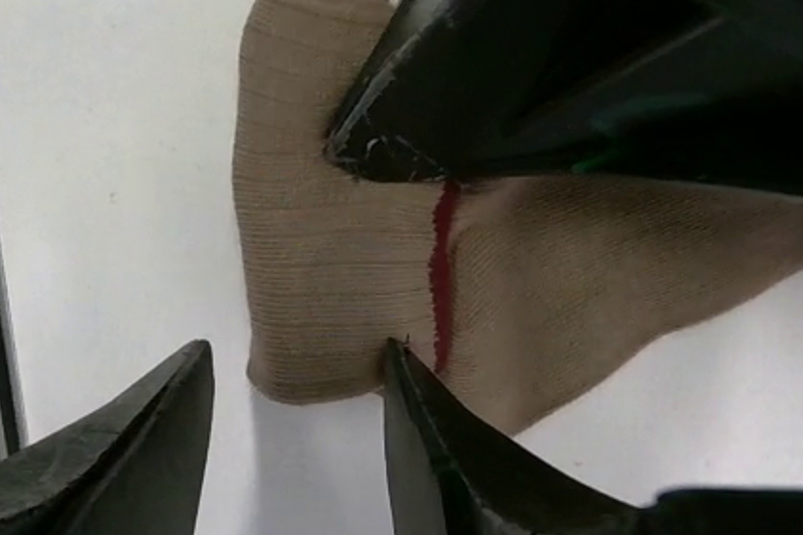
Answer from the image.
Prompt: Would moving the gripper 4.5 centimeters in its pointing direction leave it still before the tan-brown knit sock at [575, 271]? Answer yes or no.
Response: no

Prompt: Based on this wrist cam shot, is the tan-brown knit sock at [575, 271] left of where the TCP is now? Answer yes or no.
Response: no

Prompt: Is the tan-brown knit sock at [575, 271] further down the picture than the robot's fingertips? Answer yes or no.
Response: no

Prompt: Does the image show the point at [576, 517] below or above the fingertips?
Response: below

